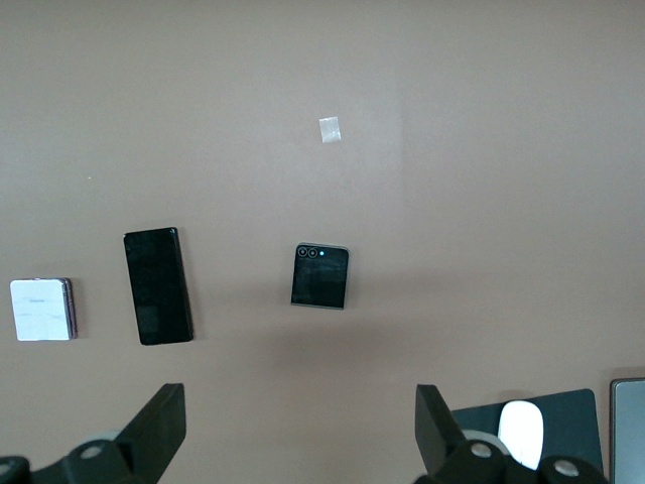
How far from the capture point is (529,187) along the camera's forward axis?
50.8cm

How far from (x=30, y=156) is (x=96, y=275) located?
0.588 ft

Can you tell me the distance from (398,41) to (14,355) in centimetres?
68.1

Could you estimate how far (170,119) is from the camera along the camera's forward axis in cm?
50.8

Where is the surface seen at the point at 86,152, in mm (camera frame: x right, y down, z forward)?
(-319, -125, 516)

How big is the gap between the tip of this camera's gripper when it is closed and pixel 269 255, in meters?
0.372

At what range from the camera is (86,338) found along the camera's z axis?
54.8cm

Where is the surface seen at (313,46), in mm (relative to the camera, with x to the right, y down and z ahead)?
(-15, -253, 492)

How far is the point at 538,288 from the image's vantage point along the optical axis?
1.720ft

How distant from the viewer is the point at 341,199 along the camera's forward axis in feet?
1.692

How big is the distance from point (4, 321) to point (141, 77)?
393 millimetres

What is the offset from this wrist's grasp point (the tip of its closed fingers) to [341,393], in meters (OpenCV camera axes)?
(0.032, 0.145, 0.385)

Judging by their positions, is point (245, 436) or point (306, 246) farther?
point (245, 436)

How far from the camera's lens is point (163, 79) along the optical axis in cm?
50.1

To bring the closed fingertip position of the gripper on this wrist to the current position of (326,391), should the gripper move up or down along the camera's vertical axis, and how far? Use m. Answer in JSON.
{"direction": "down", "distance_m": 0.142}

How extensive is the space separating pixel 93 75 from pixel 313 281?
1.294ft

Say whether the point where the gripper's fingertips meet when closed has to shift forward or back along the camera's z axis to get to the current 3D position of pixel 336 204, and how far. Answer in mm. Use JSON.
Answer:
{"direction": "forward", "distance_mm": 353}

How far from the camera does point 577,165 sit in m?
0.503

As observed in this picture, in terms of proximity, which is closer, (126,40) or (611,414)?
(126,40)

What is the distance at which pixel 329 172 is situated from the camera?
512 mm

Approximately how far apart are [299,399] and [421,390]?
1.467ft

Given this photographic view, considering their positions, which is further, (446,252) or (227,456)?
(227,456)

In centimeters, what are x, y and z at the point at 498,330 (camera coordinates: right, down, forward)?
(23.6, 11.5, 53.2)

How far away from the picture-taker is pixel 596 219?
511 mm

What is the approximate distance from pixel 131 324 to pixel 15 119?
0.311 meters
